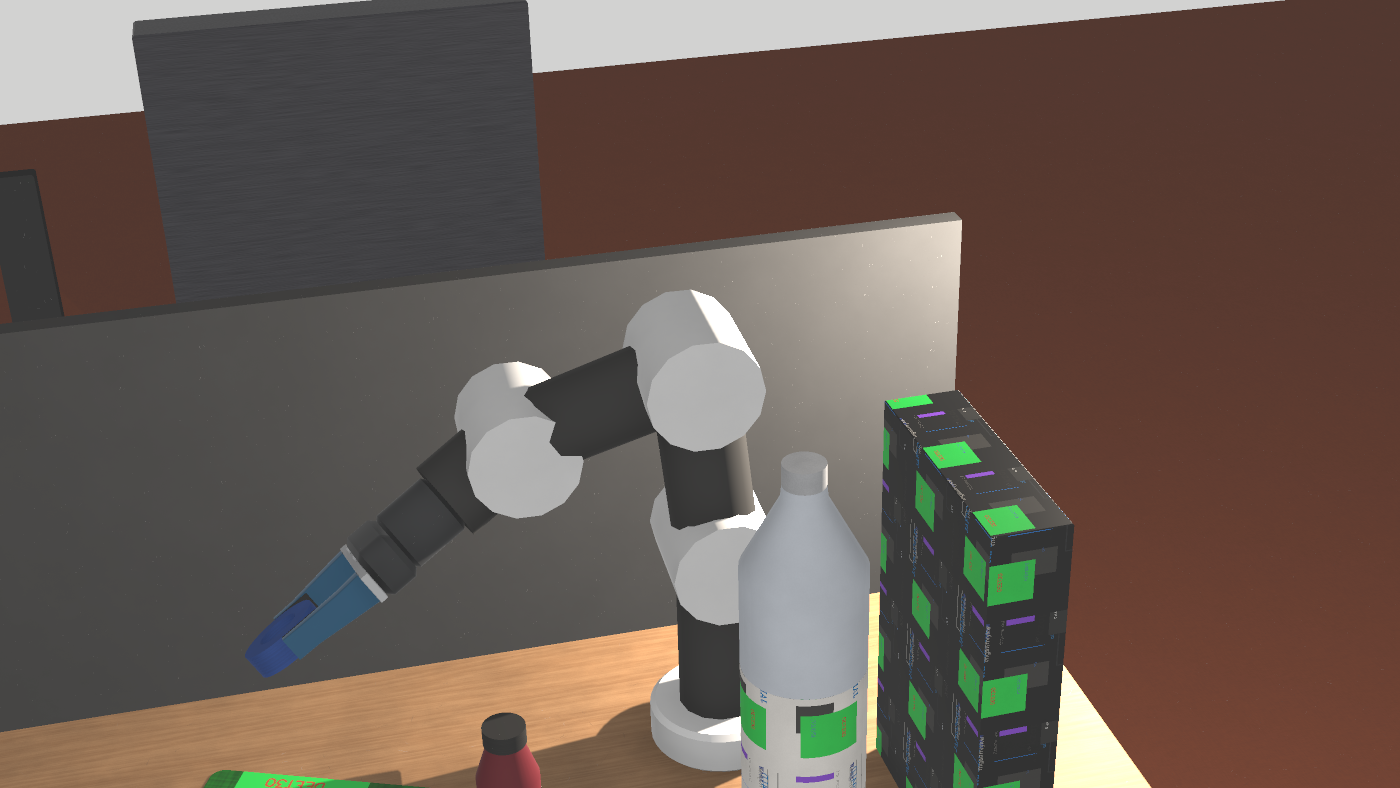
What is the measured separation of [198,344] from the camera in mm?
1547

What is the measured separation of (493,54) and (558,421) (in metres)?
2.339

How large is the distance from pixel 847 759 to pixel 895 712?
0.112m

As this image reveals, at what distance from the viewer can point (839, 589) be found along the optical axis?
47.92 inches

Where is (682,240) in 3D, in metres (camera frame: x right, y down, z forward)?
(-0.042, -0.366, 4.484)

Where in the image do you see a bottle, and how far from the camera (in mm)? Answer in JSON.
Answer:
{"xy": [803, 640], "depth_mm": 1226}

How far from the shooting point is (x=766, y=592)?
1.220 m

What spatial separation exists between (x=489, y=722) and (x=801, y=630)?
0.224 meters

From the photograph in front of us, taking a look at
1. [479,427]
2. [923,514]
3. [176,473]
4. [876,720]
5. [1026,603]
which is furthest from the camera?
[176,473]

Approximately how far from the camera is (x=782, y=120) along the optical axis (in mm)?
5230

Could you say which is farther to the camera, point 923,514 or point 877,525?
point 877,525

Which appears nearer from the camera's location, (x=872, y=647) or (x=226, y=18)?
(x=872, y=647)

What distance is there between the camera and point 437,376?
1.612 m

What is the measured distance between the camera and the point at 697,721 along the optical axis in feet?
4.681

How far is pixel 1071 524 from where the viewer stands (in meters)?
1.158

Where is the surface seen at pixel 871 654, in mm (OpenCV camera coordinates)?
(142, 216, 1558)

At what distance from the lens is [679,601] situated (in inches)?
53.44

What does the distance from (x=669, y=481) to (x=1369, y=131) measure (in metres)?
4.186
